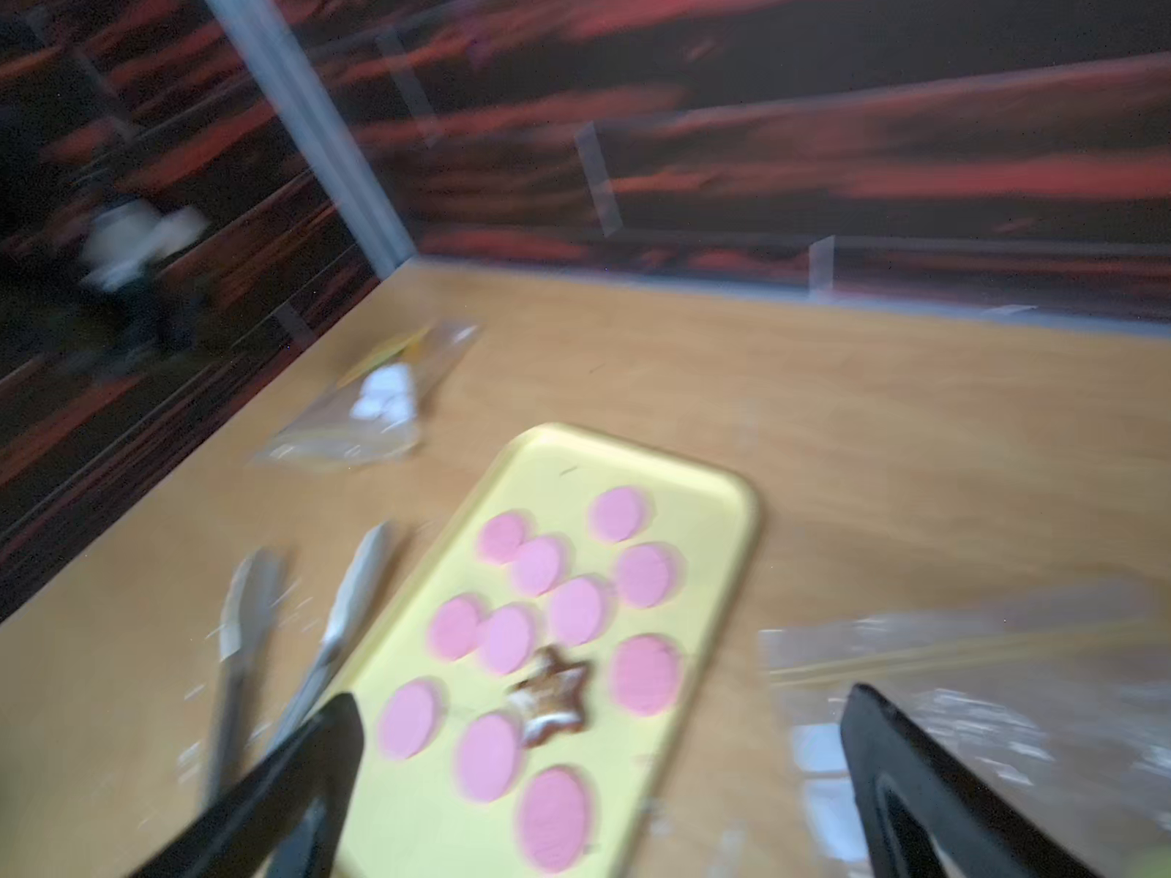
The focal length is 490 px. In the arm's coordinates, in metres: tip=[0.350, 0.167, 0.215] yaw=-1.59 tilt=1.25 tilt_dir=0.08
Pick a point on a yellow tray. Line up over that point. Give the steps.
Yellow tray: pixel (740, 516)
Going straight down, the gripper lands at: (711, 853)
Offset right in the picture: about 0.047 m
Offset up in the picture: about 0.169 m
Picture right, in the arm's axes = (cos(yaw), sin(yaw)) = (cos(-1.59), sin(-1.59)) = (-0.019, -1.000)
Picture up, in the arm's axes = (-sin(yaw), cos(yaw)) = (1.000, -0.019)
Move = offset right * picture right + offset up * picture up = 0.047 * (-0.019, -1.000) + 0.169 * (1.000, -0.019) = (0.168, -0.050) m
Goal = tip + move = (0.350, 0.167) + (0.168, -0.050) = (0.518, 0.117) m
Distance to move = sqrt(0.168^2 + (-0.050)^2) = 0.175 m
Lined up already (within 0.02 m)? 0.175 >= 0.02, so no
